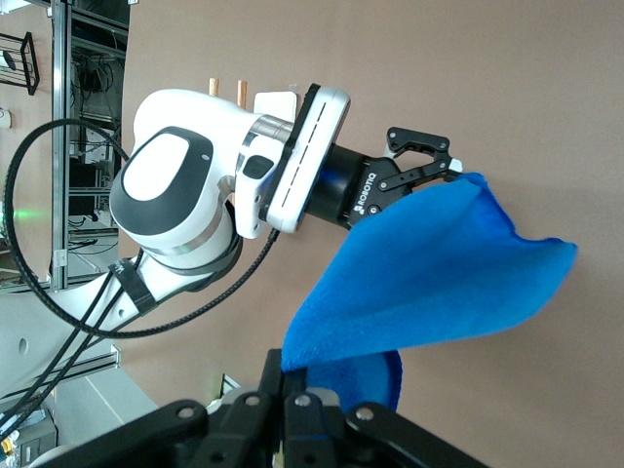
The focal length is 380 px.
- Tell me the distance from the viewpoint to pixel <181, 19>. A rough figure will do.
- Roughly 91 centimetres from the viewpoint.
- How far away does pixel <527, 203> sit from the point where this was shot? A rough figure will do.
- 47 centimetres or so.
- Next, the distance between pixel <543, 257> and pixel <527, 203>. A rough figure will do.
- Around 31 centimetres.
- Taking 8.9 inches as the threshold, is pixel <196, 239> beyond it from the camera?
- yes
